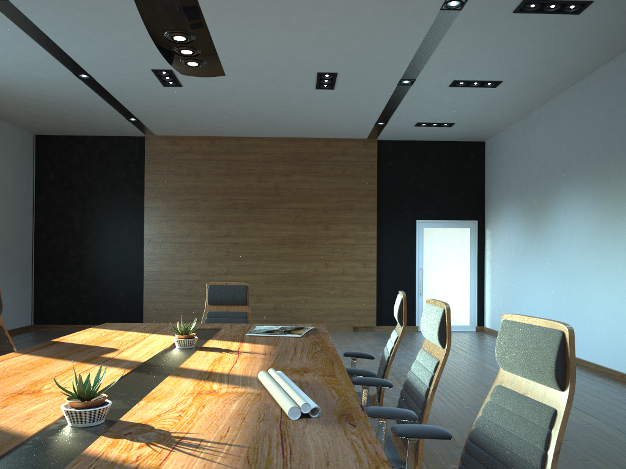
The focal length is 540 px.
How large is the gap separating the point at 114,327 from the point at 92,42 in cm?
353

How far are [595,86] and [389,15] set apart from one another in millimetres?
3104

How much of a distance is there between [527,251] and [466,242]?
2013 mm

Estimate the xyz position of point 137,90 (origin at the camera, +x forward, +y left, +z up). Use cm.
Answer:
(762, 246, 238)

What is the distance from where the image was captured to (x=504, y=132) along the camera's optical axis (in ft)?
31.6

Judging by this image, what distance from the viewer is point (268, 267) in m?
10.3

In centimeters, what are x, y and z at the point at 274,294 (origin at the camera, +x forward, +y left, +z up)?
(1033, 74, -67)

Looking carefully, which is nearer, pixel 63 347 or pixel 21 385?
pixel 21 385

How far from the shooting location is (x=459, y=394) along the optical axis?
17.8 feet

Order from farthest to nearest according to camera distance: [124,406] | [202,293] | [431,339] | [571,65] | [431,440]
1. [202,293]
2. [571,65]
3. [431,440]
4. [431,339]
5. [124,406]

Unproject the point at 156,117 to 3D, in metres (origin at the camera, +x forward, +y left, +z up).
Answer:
(9.02, 2.61, 2.37)

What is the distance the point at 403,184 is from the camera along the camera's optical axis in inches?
414

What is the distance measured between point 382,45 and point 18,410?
536 centimetres

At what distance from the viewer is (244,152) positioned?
10.3m

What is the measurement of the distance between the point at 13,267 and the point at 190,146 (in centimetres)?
382

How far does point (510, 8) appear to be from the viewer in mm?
5090

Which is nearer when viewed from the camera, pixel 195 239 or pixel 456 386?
pixel 456 386

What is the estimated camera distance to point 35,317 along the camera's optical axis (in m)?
10.3

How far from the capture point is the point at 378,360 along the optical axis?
7275 millimetres

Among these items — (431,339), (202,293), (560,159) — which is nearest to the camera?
(431,339)

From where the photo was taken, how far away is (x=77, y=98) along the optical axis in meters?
7.98

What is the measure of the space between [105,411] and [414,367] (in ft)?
5.19

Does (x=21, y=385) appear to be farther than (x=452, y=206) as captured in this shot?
No
